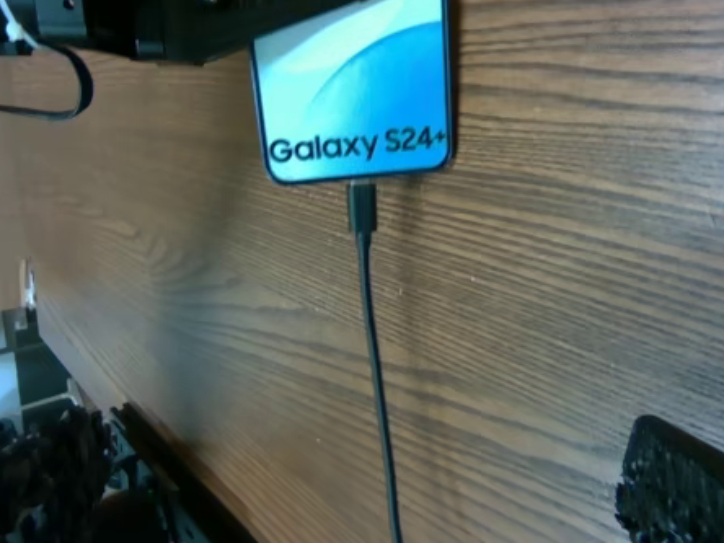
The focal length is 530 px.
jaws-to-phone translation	left by 0.8 cm / up by 4.5 cm / forward by 14.4 cm
